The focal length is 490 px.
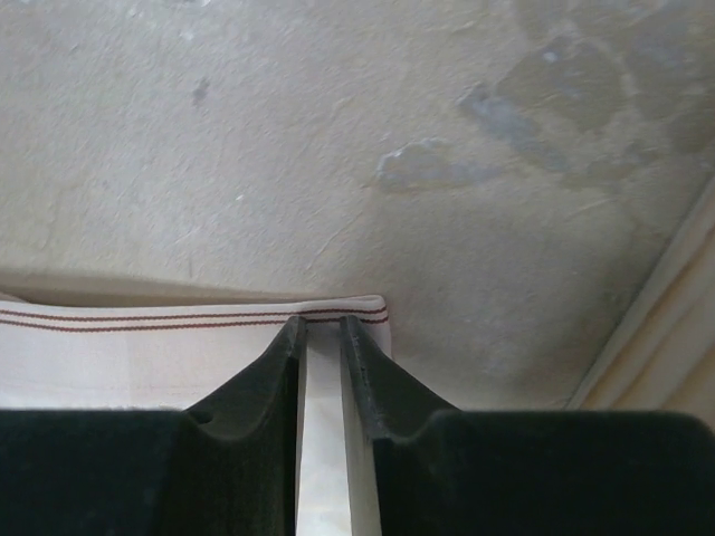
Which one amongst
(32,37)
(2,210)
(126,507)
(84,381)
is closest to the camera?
(126,507)

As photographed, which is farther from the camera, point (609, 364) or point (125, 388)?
point (125, 388)

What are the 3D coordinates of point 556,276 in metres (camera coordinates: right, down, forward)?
(0.057, 0.002, 0.143)

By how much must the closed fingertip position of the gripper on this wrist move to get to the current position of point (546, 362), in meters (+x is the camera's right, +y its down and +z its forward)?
(0.069, 0.012, 0.005)

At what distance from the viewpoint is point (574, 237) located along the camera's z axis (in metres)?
0.14

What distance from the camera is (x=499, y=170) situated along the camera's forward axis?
13.2cm

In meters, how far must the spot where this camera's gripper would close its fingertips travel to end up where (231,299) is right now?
0.03

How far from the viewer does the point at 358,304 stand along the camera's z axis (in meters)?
0.15

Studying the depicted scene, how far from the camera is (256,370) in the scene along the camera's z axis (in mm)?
98

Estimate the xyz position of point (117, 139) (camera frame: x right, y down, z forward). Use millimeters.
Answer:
(-68, -37, 134)

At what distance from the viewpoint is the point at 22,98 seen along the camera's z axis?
13.1 cm

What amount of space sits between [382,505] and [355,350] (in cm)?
5.4

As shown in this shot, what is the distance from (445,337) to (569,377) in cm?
4.2

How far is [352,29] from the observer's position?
12.0 cm

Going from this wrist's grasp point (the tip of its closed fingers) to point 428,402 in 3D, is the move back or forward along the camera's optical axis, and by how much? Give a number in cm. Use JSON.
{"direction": "back", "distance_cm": 6.7}

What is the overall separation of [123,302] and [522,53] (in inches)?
5.42

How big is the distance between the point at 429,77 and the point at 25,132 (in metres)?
0.12

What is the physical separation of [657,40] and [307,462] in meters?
0.17

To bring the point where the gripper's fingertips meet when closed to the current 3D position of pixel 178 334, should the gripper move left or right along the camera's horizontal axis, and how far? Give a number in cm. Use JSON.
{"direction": "left", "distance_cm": 5.0}

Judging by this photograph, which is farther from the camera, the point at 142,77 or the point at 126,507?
the point at 142,77

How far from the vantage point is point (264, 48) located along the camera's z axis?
12.3 cm

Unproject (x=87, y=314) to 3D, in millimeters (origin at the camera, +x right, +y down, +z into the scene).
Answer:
(-90, 16, 157)

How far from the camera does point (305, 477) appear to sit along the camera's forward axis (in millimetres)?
181

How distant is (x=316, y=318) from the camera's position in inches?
6.03

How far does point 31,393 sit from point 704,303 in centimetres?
21.4

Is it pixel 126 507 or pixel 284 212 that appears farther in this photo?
pixel 284 212

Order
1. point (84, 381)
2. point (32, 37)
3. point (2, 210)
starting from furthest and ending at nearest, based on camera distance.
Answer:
1. point (84, 381)
2. point (2, 210)
3. point (32, 37)
